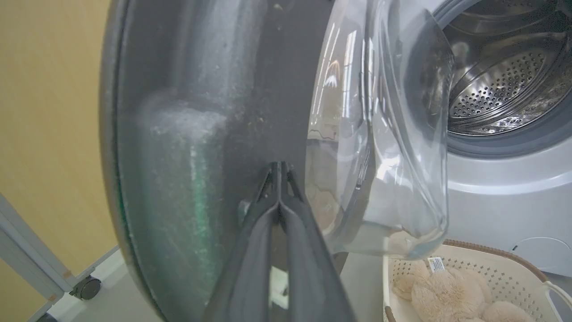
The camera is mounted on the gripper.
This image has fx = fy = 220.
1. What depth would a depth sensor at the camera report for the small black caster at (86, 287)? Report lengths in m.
0.602 metres
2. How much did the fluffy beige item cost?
Can't tell from the photo.
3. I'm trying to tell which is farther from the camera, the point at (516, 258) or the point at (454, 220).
The point at (454, 220)
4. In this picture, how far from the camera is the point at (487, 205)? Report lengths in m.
0.468 metres
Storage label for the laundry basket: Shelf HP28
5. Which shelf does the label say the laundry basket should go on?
The laundry basket should go on shelf HP28.
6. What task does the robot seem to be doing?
It seems to be doing laundry, working at a front-loading washing machine.
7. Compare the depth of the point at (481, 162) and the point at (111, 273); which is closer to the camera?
The point at (481, 162)
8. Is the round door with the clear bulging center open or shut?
It is open.
